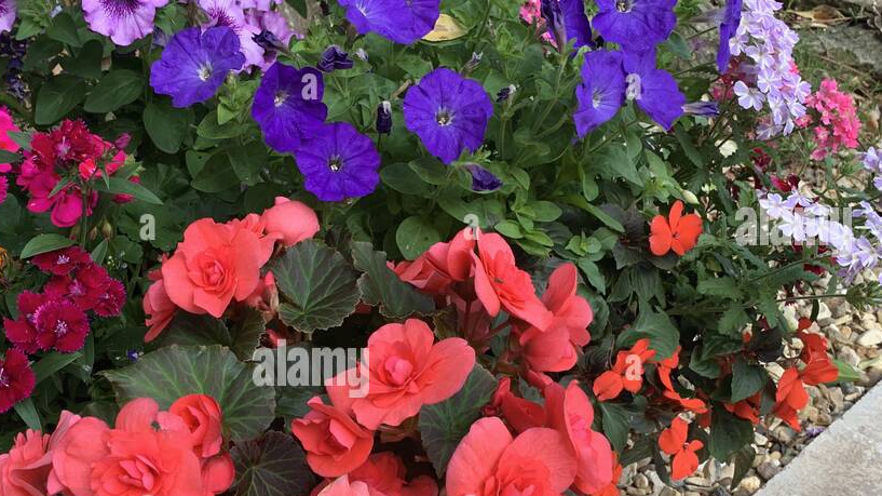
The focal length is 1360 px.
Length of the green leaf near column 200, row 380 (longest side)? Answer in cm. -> 10 cm
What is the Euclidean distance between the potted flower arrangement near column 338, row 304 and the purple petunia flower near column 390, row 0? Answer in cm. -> 22 cm
